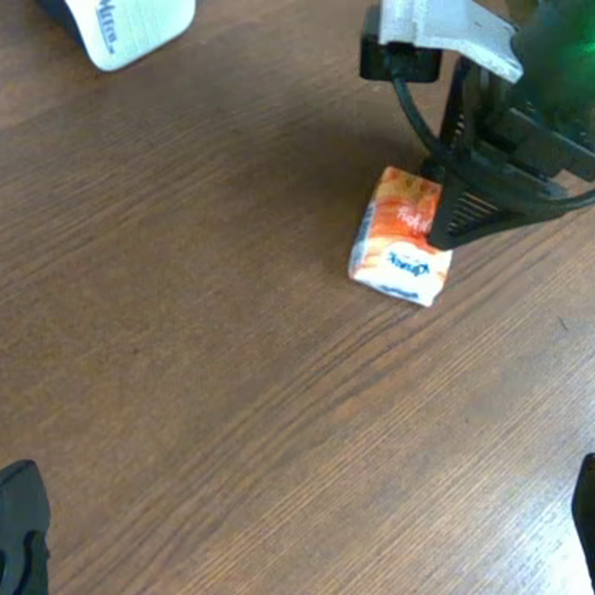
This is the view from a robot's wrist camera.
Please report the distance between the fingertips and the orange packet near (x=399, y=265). 9.2 inches
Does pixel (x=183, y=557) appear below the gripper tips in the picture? yes
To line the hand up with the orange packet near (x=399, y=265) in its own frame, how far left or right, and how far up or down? 2.0 inches right, 2.0 inches down
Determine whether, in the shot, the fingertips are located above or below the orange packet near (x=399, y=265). below
